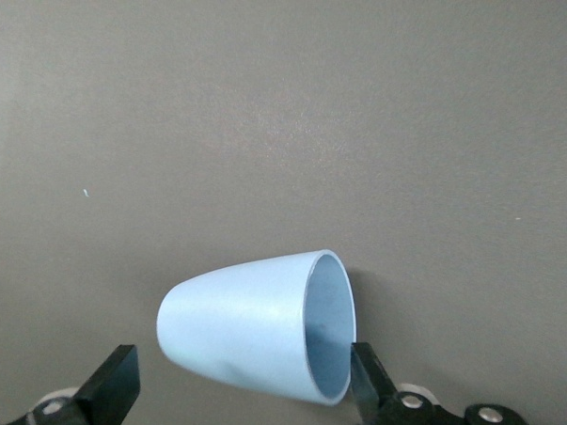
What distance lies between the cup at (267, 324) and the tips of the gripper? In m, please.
Approximately 0.022 meters

